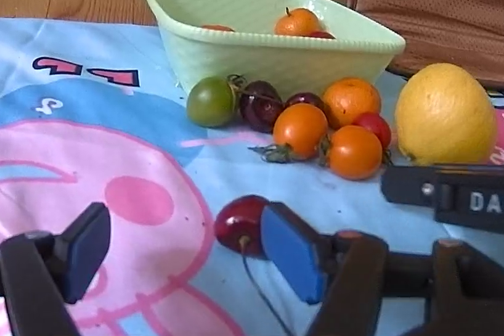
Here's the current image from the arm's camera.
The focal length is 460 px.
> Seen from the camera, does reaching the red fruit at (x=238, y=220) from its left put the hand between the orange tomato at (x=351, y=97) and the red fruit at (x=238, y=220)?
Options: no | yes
no
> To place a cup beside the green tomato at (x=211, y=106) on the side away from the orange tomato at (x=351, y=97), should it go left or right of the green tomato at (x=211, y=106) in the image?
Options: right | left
left
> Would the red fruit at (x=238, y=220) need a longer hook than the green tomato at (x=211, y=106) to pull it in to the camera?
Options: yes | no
no
